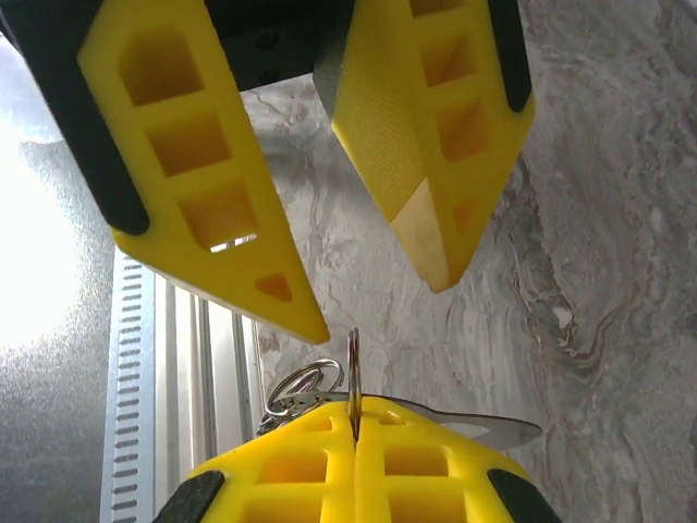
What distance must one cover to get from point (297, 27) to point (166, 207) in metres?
0.069

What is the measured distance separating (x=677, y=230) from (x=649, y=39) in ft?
1.130

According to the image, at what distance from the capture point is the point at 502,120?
0.079 m

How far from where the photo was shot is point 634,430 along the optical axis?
1.191ft

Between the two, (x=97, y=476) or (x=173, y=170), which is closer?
(x=173, y=170)

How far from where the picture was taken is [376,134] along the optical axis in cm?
9.3

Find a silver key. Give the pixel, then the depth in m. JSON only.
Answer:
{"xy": [485, 421], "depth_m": 0.359}

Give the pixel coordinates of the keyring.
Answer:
(353, 365)

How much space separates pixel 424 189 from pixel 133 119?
1.94 inches

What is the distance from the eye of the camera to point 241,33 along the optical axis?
10.2 centimetres

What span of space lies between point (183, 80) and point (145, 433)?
35.6 cm

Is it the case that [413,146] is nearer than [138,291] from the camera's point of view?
Yes

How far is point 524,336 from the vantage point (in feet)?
1.311

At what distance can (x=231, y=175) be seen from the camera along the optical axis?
2.64 inches

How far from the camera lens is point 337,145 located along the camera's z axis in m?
0.500

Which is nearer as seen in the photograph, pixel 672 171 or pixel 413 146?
pixel 413 146

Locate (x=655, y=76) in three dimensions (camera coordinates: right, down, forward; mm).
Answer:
(424, -258, 585)

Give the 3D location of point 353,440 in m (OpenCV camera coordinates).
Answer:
(0.001, 0.031, 0.073)

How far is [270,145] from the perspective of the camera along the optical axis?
49.5cm
